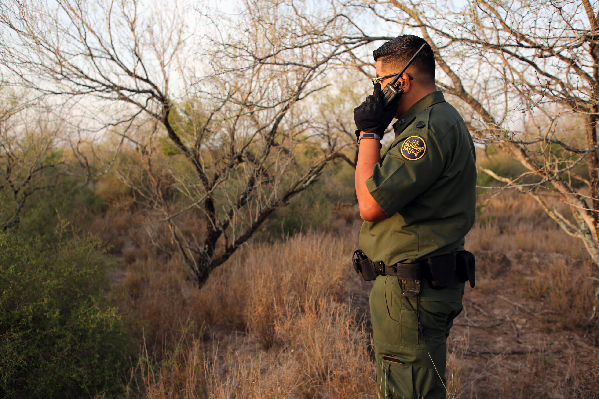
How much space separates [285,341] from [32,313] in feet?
6.54

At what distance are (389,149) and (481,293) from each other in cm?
446

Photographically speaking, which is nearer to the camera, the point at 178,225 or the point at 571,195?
the point at 571,195

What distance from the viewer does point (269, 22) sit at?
4027mm

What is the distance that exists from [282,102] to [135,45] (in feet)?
7.03

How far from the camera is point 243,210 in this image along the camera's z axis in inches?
232

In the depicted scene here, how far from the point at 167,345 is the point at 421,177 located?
10.3 ft

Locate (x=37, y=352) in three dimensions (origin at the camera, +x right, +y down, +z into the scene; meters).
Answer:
(-1.86, 1.09, 2.39)

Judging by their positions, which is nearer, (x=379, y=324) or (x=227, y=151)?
(x=379, y=324)

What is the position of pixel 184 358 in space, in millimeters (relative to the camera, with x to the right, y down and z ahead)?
(-1003, 1386, 2928)

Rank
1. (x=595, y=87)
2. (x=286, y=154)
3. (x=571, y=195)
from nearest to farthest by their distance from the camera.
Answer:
(x=595, y=87) < (x=571, y=195) < (x=286, y=154)

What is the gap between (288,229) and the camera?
7875 mm

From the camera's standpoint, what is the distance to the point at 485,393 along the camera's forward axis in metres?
2.91

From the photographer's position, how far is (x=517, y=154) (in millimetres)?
3229

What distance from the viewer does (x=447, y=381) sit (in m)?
2.63

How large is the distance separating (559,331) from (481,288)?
1.22 metres

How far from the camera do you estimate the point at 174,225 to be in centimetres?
480

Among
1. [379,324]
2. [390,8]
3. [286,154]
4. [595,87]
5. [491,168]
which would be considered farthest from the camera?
[491,168]

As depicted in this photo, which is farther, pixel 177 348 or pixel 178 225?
pixel 178 225

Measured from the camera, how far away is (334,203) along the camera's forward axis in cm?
1145

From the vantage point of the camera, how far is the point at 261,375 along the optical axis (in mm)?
2854

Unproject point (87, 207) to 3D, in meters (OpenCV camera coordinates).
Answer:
(-6.16, 0.22, 9.74)

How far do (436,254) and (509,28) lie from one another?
2443 mm
